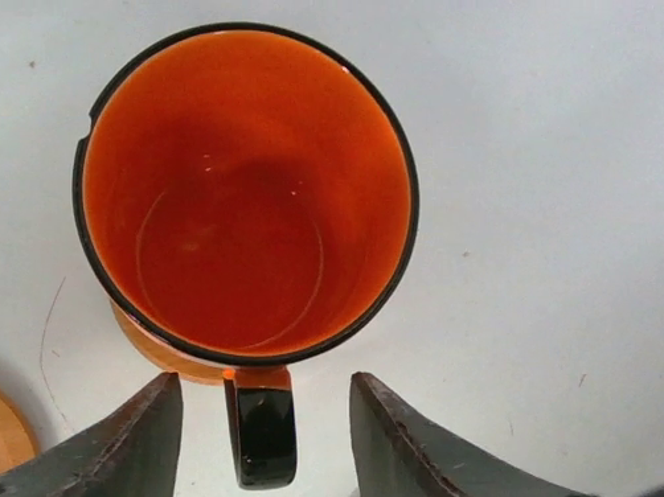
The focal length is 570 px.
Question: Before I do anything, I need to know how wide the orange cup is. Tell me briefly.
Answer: Probably around 8.3 cm.

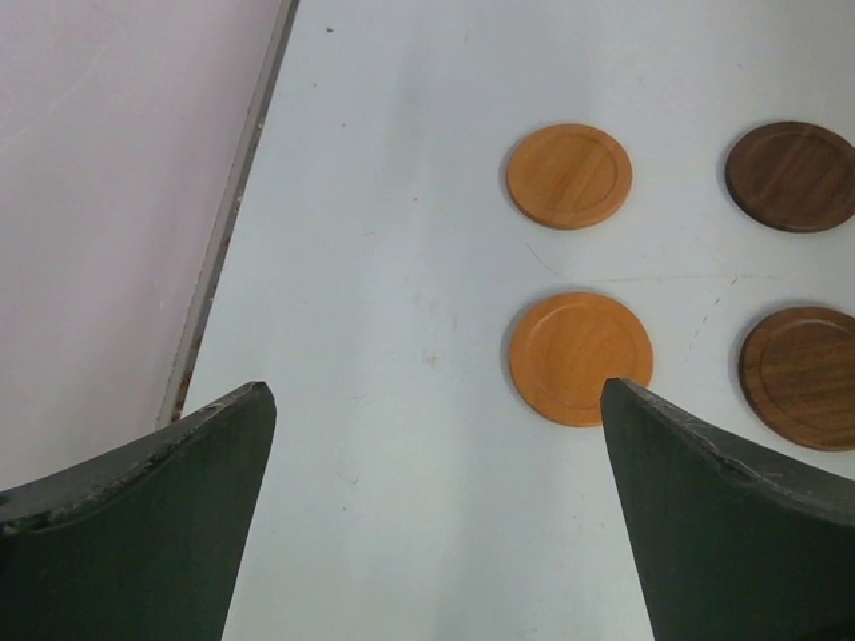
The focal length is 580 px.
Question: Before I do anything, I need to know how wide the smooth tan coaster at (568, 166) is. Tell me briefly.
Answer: Probably around 8.9 cm.

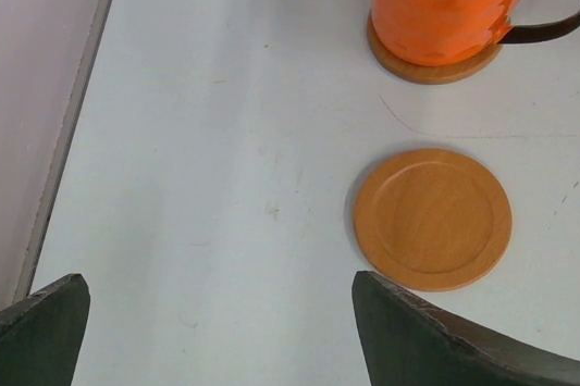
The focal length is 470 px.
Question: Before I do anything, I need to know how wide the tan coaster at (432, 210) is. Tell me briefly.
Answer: Probably around 9.0 cm.

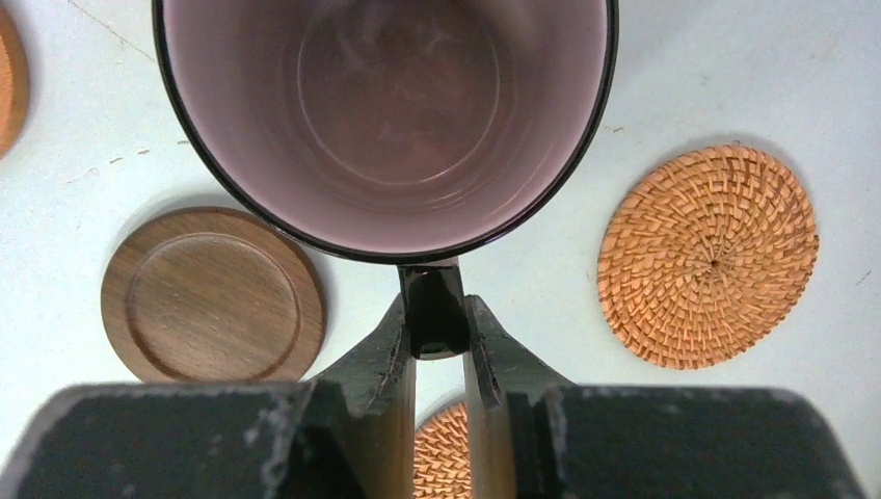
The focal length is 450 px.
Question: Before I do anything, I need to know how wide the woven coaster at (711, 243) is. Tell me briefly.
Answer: Probably around 10.6 cm.

